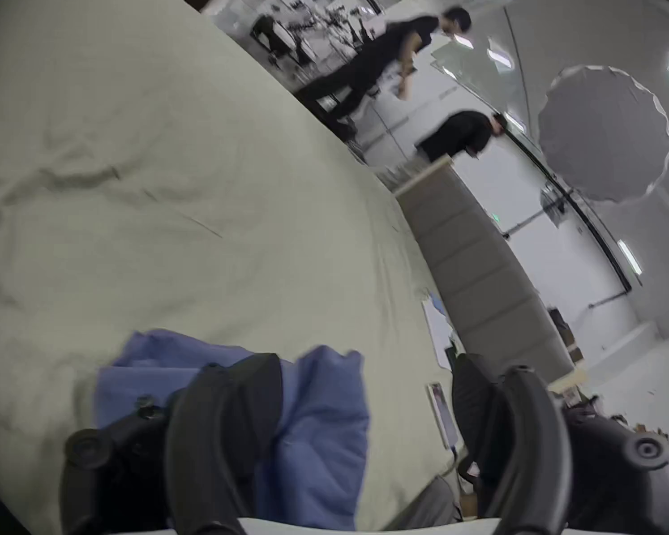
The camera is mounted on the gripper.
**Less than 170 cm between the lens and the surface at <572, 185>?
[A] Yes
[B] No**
A

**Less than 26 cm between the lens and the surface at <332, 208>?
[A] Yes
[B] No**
B

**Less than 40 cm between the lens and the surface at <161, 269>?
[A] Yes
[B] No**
A

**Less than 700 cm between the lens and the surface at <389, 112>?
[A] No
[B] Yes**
B

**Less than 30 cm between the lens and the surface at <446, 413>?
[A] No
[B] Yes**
A

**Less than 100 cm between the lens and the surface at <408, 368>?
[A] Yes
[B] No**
A

